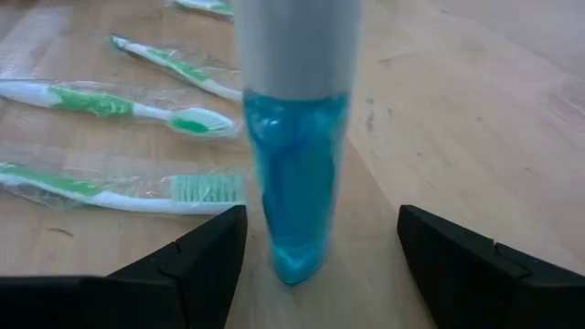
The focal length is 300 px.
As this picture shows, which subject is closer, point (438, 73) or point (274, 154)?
point (274, 154)

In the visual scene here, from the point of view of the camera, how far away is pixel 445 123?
0.479 ft

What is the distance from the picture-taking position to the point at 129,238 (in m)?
0.113

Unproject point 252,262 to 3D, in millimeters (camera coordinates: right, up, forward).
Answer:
(-15, -34, 103)

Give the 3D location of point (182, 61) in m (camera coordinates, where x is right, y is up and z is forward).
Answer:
(-0.076, 0.071, 0.200)

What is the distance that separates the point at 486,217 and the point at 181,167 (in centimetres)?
12.9

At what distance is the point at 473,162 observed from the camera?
0.419ft

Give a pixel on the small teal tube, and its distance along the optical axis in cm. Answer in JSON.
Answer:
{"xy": [294, 183], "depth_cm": 6.6}

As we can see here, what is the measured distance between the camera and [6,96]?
0.611ft

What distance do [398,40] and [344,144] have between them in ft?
0.379

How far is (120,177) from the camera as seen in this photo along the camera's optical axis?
0.443ft

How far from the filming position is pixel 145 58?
210 millimetres

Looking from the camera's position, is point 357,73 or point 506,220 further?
point 357,73

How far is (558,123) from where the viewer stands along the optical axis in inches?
5.54

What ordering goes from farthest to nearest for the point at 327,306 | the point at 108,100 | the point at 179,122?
1. the point at 108,100
2. the point at 179,122
3. the point at 327,306

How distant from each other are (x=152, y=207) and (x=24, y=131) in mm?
109

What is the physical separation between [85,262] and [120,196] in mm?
29

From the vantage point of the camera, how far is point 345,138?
142mm
